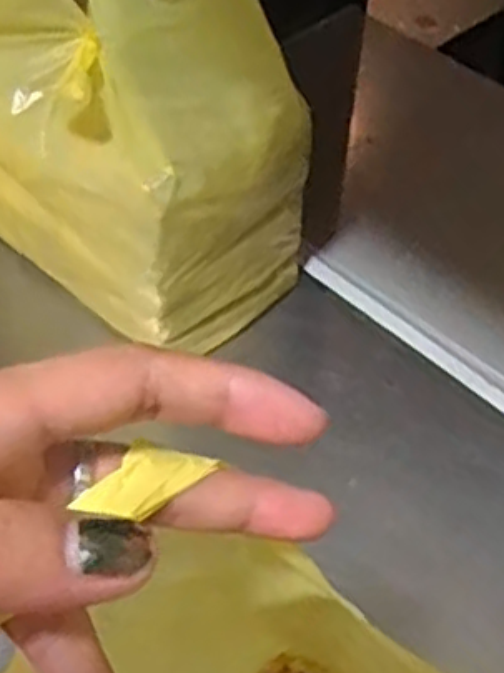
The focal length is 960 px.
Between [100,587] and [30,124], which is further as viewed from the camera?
[30,124]

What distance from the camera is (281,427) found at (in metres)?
0.21

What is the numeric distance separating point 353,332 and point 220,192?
0.606 ft

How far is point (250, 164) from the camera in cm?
59.9

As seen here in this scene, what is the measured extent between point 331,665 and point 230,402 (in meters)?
0.26

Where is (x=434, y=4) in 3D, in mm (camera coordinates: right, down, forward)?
(219, -397, 1189)

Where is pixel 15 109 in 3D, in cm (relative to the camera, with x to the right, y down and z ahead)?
(-14.8, -14.1, 60.4)

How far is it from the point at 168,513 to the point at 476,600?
1.387 ft

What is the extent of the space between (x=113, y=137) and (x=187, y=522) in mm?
400

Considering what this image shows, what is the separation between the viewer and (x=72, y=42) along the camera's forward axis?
595mm

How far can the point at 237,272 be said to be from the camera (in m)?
0.66

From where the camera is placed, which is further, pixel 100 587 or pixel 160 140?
pixel 160 140

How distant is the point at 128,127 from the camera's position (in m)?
0.58

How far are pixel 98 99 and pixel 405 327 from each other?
0.974 ft

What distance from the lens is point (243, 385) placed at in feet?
0.68

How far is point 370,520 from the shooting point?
611 mm

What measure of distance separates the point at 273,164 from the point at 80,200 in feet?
0.41

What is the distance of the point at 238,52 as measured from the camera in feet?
1.87

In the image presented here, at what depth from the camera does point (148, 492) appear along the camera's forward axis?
0.694 feet

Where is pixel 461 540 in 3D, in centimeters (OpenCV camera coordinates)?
(13.3, 13.0, 61.5)
